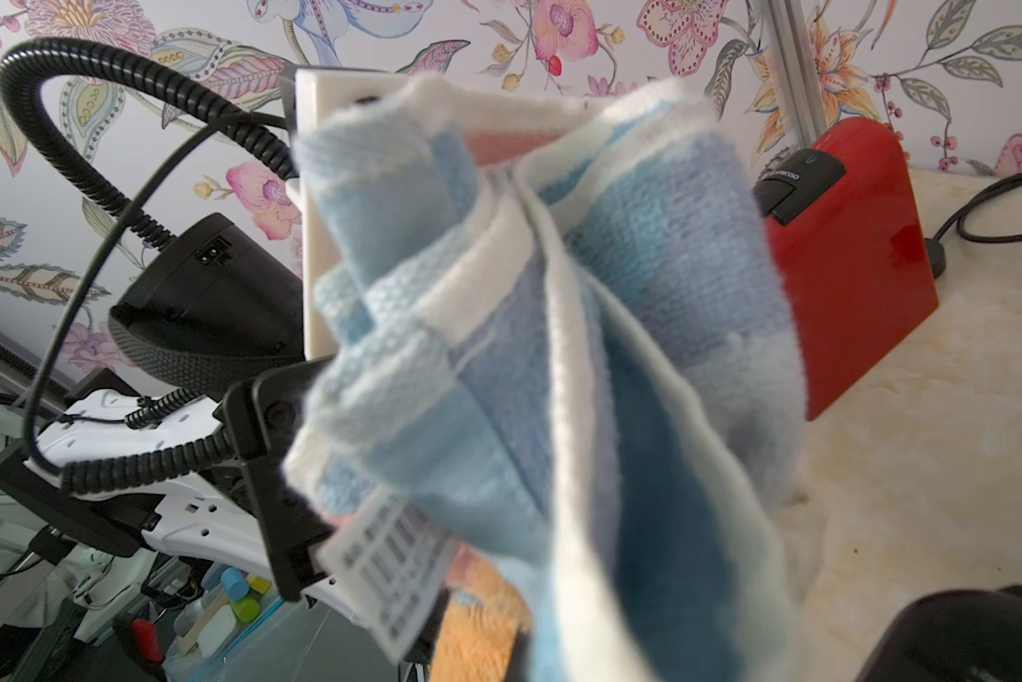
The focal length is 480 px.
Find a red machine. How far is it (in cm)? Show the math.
Location: (840, 209)
Endpoints: (821, 138), (873, 364)
Size in the image = sqrt((873 - 821)^2 + (364 - 138)^2) = 232 px
Actual size ≈ 21.1 cm
Distance = focal length * actual size / size in the image = 480 * 21.1 / 232 = 43.7 cm
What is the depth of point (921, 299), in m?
0.48
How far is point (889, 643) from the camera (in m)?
0.15
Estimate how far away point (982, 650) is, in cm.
14.1
